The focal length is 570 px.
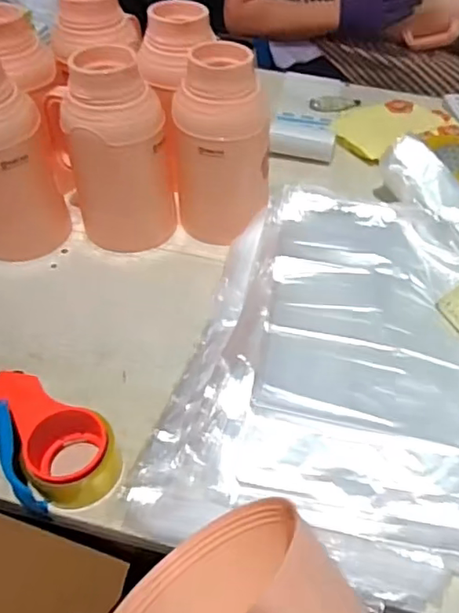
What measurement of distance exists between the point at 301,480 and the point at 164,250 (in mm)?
419

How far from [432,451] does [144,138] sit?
51.2cm

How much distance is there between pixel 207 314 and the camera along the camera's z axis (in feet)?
2.463

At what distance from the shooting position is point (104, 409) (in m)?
0.666

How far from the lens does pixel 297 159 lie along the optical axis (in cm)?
98.5

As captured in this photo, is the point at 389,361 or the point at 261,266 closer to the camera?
the point at 389,361

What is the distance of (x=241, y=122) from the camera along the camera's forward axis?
743mm

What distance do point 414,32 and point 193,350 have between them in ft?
3.169

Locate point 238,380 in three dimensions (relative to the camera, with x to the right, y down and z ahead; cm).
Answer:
(1.1, 8.2, 61.8)

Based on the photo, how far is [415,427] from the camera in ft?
1.892

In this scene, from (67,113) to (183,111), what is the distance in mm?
141

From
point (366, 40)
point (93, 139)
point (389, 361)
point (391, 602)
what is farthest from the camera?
point (366, 40)

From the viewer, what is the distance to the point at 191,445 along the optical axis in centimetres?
59.6

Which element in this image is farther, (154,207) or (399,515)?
(154,207)

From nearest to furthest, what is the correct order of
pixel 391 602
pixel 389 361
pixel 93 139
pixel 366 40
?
pixel 391 602 < pixel 389 361 < pixel 93 139 < pixel 366 40

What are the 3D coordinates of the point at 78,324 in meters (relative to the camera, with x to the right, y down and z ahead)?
(-0.191, 0.026, 0.749)

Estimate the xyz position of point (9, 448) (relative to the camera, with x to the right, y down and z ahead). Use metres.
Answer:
(-0.212, 0.139, 0.565)

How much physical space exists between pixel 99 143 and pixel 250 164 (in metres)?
0.195

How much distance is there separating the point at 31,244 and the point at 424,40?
0.953m

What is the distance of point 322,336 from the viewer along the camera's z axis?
649 mm

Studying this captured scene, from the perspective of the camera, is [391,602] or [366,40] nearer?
[391,602]

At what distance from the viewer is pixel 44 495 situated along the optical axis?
23.12 inches

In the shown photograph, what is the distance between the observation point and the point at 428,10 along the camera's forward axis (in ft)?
3.992
